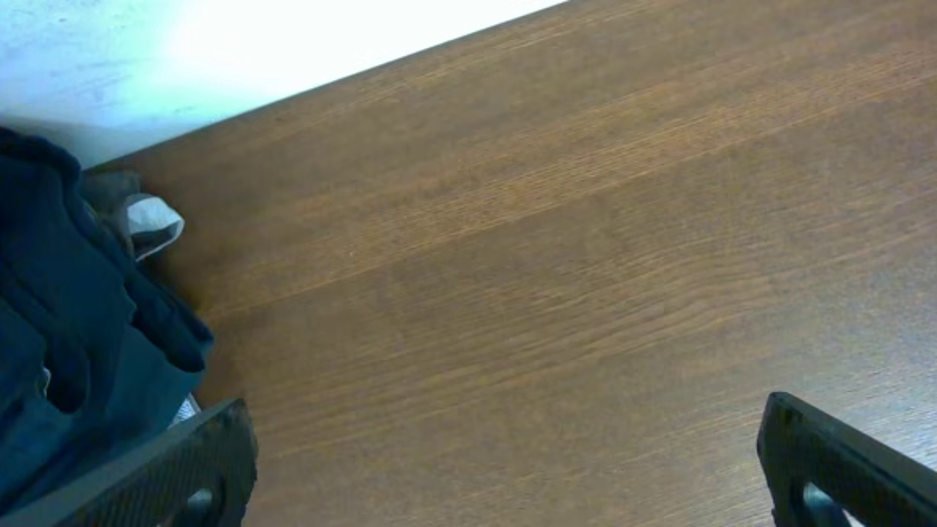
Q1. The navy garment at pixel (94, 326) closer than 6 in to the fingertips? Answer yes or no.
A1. No

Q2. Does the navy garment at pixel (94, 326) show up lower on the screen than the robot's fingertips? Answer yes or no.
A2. No

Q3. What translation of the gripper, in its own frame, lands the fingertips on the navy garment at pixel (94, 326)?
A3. Left 9.9 in, then down 4.4 in, then forward 7.3 in

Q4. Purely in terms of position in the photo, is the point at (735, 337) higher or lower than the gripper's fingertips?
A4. Higher

